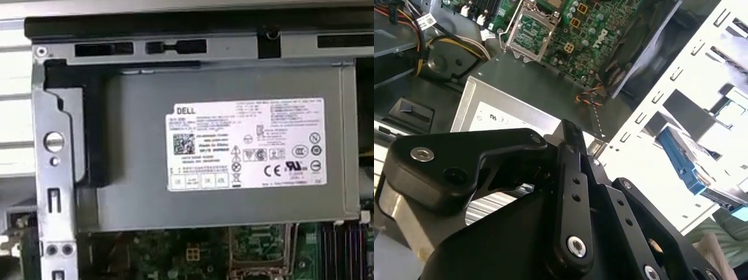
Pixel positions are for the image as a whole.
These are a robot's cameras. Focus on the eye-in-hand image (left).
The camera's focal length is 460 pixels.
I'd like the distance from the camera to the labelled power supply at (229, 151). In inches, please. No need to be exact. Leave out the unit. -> 9
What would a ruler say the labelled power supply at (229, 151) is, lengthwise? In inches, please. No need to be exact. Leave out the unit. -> 5
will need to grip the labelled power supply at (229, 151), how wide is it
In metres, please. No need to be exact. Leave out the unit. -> 0.08
